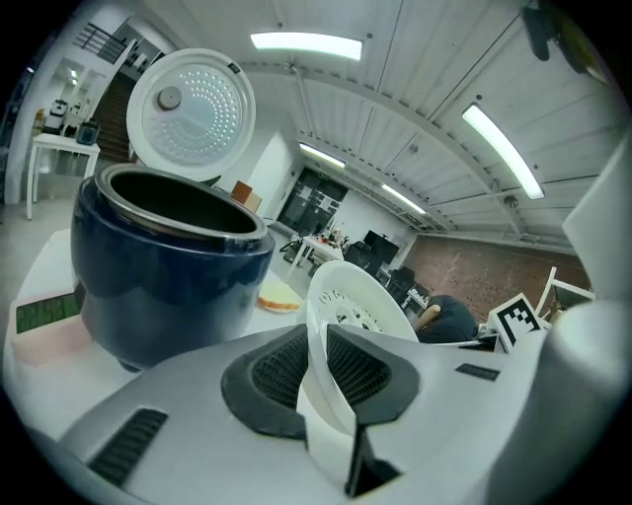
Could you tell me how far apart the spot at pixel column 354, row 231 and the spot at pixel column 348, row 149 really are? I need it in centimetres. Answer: About 252.8 cm
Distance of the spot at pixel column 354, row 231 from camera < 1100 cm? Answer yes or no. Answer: Yes
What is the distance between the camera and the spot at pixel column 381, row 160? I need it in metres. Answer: About 2.781 m
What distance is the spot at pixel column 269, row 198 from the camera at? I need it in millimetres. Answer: About 4015 mm
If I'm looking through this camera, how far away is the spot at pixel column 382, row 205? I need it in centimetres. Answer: About 451.4 cm
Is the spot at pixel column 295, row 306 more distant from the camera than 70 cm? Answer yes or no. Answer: No
